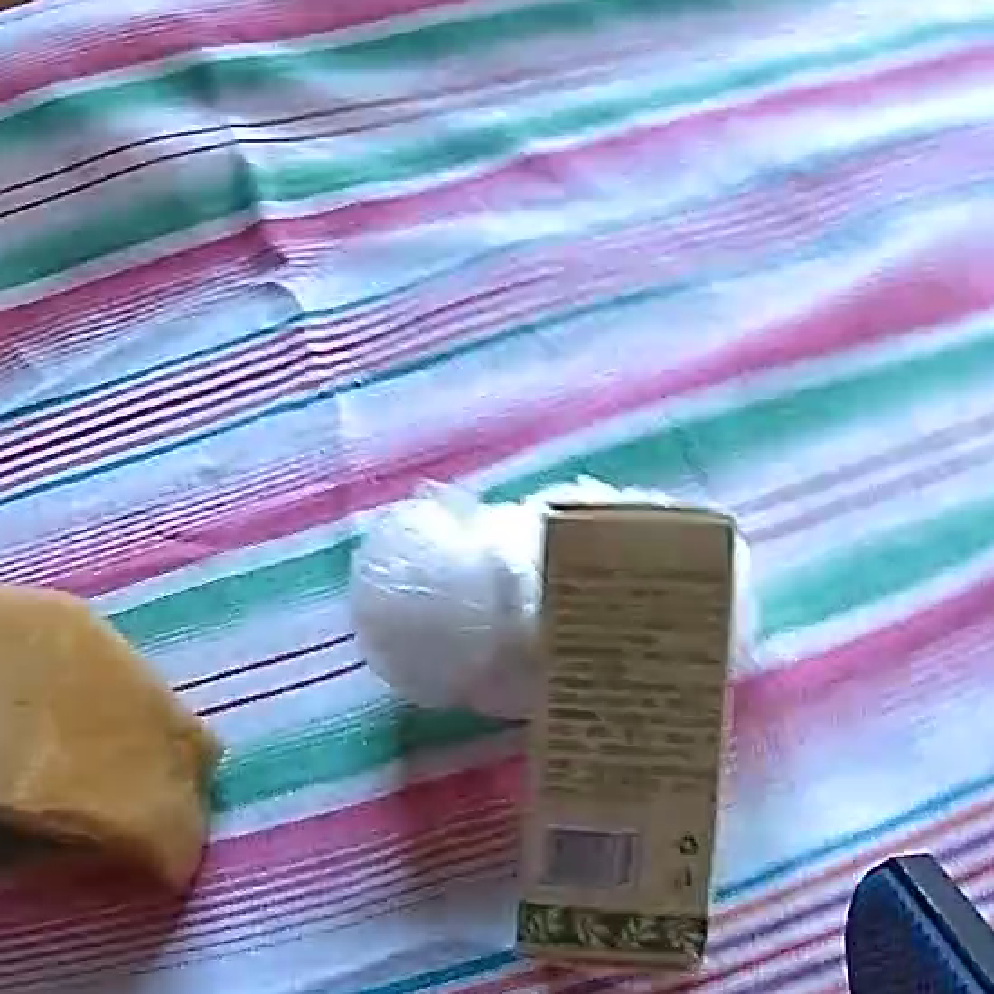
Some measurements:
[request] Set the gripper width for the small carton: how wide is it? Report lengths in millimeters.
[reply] 31 mm
